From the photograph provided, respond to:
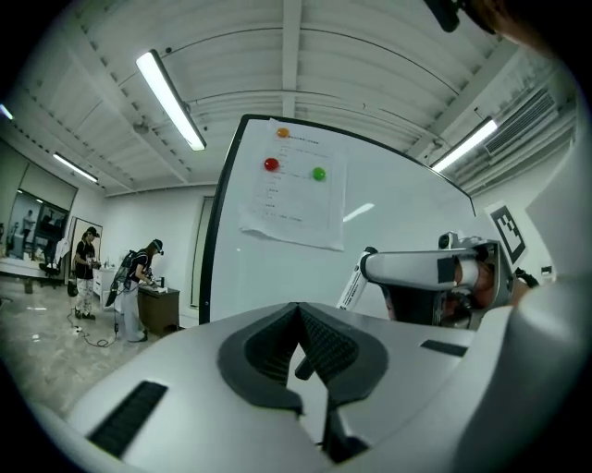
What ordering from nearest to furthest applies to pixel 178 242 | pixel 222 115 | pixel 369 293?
1. pixel 369 293
2. pixel 222 115
3. pixel 178 242

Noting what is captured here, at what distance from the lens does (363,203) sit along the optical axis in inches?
11.45

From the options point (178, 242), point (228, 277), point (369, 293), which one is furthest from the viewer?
point (178, 242)

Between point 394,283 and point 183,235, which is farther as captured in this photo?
point 183,235

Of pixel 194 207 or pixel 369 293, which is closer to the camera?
pixel 369 293

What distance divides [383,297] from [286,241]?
23.5cm

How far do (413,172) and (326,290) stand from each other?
1.540ft

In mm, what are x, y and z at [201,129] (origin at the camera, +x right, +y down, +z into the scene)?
(-1246, -1392, 1351)

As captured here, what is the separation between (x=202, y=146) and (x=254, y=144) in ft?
5.460

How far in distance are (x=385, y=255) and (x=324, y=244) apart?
14.9cm

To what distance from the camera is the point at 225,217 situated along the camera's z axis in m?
0.236

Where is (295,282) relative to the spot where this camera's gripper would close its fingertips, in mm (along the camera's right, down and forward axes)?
(-10, 27, 124)

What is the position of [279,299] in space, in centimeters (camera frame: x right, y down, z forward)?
(-2.8, 10.9, 22.4)

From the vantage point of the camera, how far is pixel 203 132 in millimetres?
1405

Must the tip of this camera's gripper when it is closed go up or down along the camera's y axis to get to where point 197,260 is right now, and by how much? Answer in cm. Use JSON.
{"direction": "down", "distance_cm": 38.9}

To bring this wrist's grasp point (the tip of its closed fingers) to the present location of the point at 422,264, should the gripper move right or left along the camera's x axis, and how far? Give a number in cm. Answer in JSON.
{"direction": "right", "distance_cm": 8.6}

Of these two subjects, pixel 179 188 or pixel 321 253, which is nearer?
pixel 321 253

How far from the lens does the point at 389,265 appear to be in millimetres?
102

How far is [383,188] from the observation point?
1.027 ft

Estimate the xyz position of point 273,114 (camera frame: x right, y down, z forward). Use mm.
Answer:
(-261, -1376, 1267)

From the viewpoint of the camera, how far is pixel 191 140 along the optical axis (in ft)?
3.856

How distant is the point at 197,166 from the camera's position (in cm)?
208.2

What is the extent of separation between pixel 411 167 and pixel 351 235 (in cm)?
36.8

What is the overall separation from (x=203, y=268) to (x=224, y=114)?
6.226 ft

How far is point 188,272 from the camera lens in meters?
2.035

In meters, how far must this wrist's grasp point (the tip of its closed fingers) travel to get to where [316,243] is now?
0.152

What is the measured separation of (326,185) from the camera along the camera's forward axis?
11.18 inches
